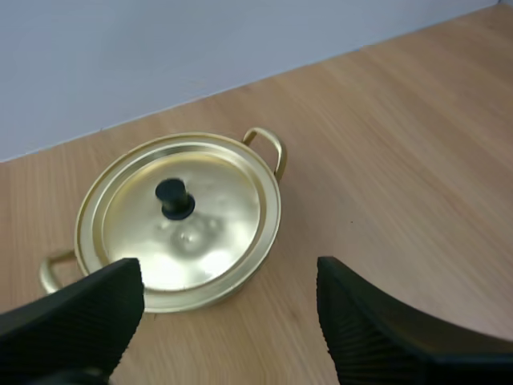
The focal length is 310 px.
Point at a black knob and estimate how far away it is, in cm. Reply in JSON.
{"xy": [174, 198], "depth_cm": 23.2}
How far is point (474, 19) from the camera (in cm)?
55.6
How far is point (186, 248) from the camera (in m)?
0.237
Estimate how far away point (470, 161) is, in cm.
37.0
